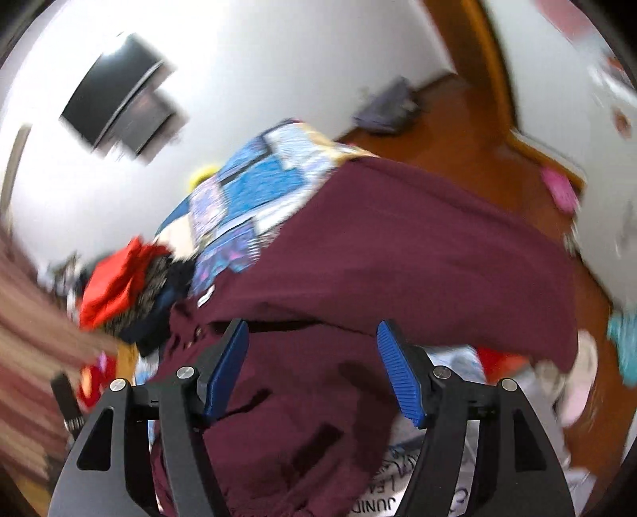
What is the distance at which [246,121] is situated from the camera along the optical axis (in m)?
1.341

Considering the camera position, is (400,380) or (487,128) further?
(487,128)

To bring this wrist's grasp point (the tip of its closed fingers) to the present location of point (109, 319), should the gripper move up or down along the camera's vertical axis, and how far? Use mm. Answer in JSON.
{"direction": "down", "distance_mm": 103}

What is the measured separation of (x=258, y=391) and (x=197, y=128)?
5.181 ft

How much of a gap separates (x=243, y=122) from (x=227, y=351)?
5.264 feet

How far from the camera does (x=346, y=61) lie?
47.46 inches

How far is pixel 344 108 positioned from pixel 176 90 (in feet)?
3.667

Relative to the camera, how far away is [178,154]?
132.3 cm

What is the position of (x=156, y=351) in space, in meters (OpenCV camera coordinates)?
(-0.423, 0.244, 0.548)

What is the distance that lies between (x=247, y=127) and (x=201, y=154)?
35.0 centimetres

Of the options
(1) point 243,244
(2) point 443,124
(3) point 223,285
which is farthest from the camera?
(2) point 443,124

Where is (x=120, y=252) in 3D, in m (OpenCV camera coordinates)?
(-0.537, -0.030, 0.539)

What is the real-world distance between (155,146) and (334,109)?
1.223 metres

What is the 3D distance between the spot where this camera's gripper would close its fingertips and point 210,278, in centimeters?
44.1

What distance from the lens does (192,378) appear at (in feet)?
0.233

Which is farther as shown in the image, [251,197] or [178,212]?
[178,212]

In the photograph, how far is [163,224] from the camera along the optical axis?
2.896ft

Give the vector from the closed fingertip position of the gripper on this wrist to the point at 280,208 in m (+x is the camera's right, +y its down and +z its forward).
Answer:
(-0.070, -0.162, 0.423)

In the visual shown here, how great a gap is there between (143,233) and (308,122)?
1.468 metres

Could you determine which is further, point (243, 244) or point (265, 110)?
point (265, 110)

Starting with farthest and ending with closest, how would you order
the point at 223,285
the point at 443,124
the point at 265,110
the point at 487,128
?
the point at 265,110
the point at 443,124
the point at 487,128
the point at 223,285

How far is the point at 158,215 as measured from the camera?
1543mm

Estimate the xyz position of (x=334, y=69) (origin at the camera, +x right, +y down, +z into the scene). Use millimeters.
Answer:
(155, -1266, 1236)

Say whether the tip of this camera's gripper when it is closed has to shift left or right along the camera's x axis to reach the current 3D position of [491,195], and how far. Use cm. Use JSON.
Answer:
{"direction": "right", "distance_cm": 75.7}

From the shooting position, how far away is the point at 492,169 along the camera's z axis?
33.49 inches

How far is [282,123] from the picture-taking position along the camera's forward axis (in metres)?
0.839

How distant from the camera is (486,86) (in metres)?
1.107
